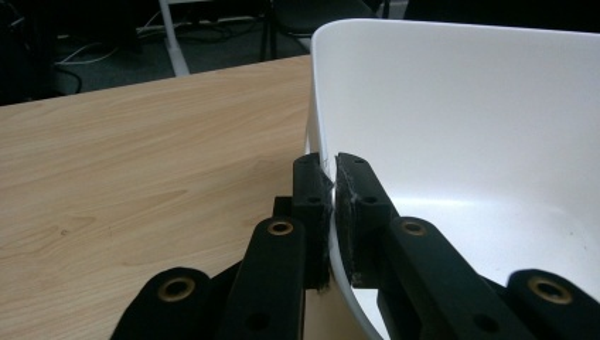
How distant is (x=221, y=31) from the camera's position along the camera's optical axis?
6.245ft

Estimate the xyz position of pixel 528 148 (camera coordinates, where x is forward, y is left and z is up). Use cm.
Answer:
(24.0, -18.0, 1.8)

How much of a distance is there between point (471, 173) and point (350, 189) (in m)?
0.21

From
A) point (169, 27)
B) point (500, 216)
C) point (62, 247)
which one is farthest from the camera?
point (169, 27)

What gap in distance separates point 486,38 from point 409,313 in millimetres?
203

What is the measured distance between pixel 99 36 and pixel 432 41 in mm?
1795

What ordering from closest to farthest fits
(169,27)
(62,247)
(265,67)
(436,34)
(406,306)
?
1. (406,306)
2. (436,34)
3. (62,247)
4. (265,67)
5. (169,27)

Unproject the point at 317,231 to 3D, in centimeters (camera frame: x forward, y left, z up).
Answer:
(7.9, -0.4, -1.6)

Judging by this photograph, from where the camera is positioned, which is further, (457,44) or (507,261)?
(507,261)

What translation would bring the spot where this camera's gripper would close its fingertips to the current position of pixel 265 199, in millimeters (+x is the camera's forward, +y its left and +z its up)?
(152, 40, -17)

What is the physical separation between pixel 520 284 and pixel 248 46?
1919 millimetres

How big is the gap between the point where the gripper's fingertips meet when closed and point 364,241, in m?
0.04

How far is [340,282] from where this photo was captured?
0.240ft

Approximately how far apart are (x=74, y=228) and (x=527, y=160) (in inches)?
14.20

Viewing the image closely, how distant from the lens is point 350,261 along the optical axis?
80 mm

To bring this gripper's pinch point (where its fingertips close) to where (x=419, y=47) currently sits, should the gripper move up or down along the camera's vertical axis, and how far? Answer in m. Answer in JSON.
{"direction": "up", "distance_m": 0.088}

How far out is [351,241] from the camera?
78mm

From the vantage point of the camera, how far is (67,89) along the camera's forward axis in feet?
4.56

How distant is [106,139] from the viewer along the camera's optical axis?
307mm

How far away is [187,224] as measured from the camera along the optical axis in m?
0.24

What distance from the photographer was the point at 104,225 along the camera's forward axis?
238mm

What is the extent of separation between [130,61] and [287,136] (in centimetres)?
161.3

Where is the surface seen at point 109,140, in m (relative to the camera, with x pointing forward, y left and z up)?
(0.305, 0.190, 0.030)

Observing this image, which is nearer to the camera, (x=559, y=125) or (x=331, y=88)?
(x=331, y=88)

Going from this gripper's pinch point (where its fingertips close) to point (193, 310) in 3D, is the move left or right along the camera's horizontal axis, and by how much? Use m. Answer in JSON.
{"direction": "left", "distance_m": 0.028}

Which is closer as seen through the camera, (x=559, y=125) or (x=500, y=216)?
(x=559, y=125)

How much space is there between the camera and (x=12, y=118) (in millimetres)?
320
